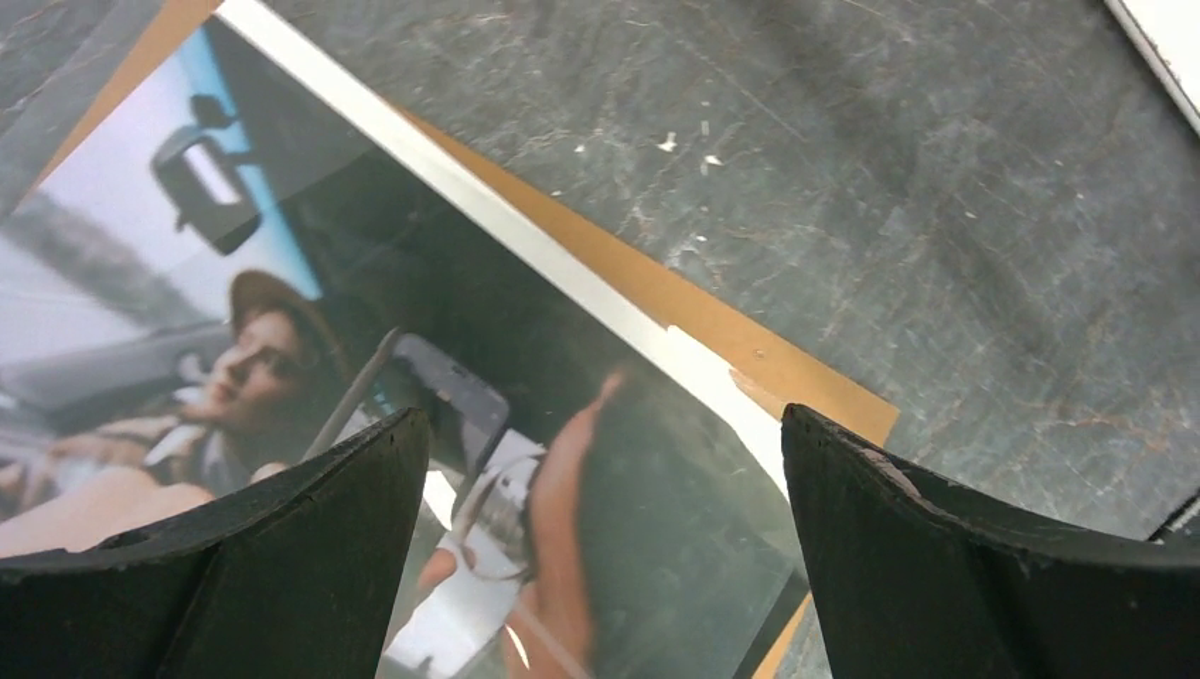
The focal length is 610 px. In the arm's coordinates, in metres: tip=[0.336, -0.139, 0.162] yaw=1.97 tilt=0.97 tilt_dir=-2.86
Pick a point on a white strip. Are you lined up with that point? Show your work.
White strip: pixel (597, 297)
Where the gripper would land, going straight down: (553, 404)
Offset right in the picture ≈ 0.022 m
Offset up in the picture ≈ 0.052 m
Picture right, in the arm's axes = (cos(yaw), sin(yaw)) = (cos(1.97), sin(1.97)) = (-0.389, 0.921)
Picture up, in the arm's axes = (-sin(yaw), cos(yaw)) = (-0.921, -0.389)
Move = offset right × picture right + offset up × picture up = 0.022 × (-0.389, 0.921) + 0.052 × (-0.921, -0.389) = (-0.056, 0.000) m
Goal = tip + move = (0.336, -0.139) + (-0.056, 0.000) = (0.280, -0.139) m
Distance to move = √((-0.056)² + 0.000²) = 0.056 m
Lined up (within 0.02 m)? 0.056 ≥ 0.02, so no
